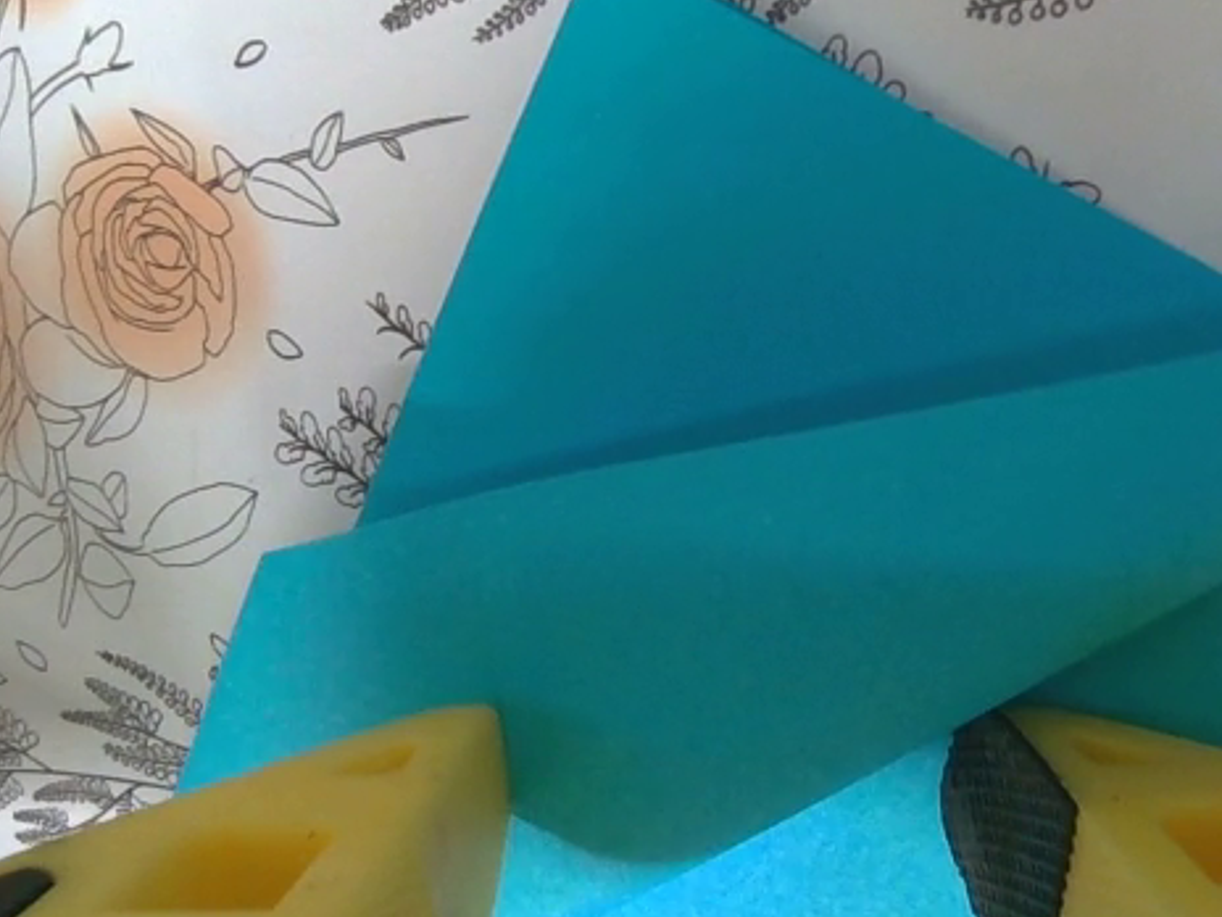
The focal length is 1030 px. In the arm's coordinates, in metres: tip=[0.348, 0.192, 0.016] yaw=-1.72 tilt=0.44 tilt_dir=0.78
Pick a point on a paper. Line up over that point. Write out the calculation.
Paper: at (707, 631)
Spot straight below the gripper: (747, 746)
Gap right in the picture ≈ 0.001 m
Gap up in the picture ≈ 0.015 m
Picture right, in the arm's axes = (cos(yaw), sin(yaw)) = (cos(-1.72), sin(-1.72)) = (-0.149, -0.989)
Picture up, in the arm's axes = (-sin(yaw), cos(yaw)) = (0.989, -0.149)
Move = gap right · picture right + gap up · picture up = 0.001 · (-0.149, -0.989) + 0.015 · (0.989, -0.149) = (0.015, -0.003) m
Target = tip + move = (0.348, 0.192) + (0.015, -0.003) = (0.363, 0.189) m
Distance to move = √(0.015² + (-0.003)²) = 0.015 m
Already lined up (within 0.02 m)? 0.015 < 0.02, so yes
